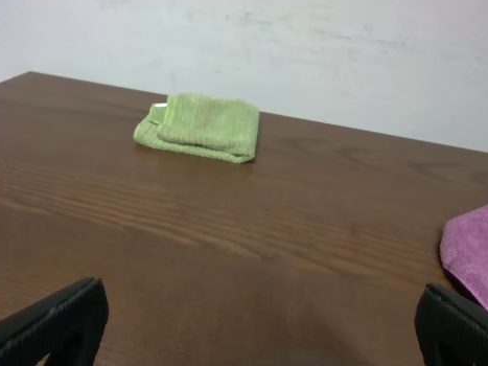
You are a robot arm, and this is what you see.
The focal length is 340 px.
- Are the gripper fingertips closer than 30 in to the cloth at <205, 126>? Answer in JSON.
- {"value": true}
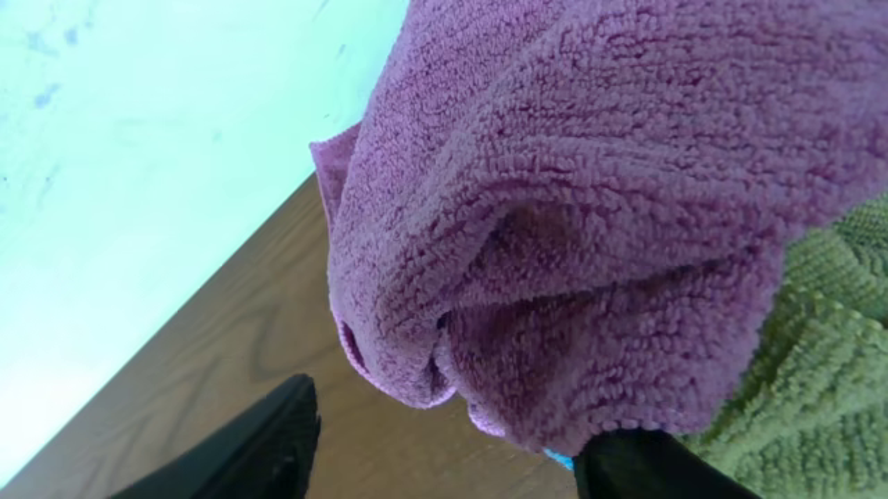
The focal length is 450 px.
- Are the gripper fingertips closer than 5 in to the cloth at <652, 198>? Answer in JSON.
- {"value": true}
